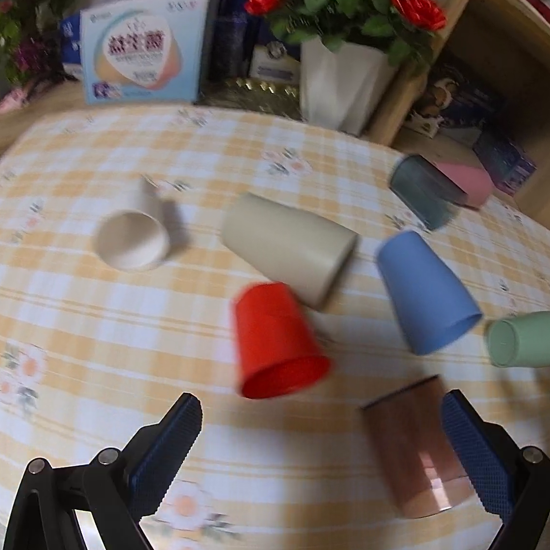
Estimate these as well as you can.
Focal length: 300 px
**Toward which side of the frame must the brown translucent cup at (424, 474) be moved to get to the beige cup at (301, 249)? Say left or right. Format: JSON**
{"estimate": "left"}

**The brown translucent cup at (424, 474) doesn't move. Which direction in the frame, up or down, does the red cup at (282, 359) have to travel to reach it? Format: JSON**
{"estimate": "down"}

**Judging by the photo, is the red cup at (282, 359) more to the left or more to the right than the brown translucent cup at (424, 474)? Format: JSON**
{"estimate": "left"}

**Which direction in the image, down or up, should the beige cup at (301, 249) be moved toward the brown translucent cup at (424, 474)? Format: JSON**
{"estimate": "down"}

**Hey, can you tell me if the red cup at (282, 359) is wider than 20 mm? Format: JSON**
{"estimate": true}

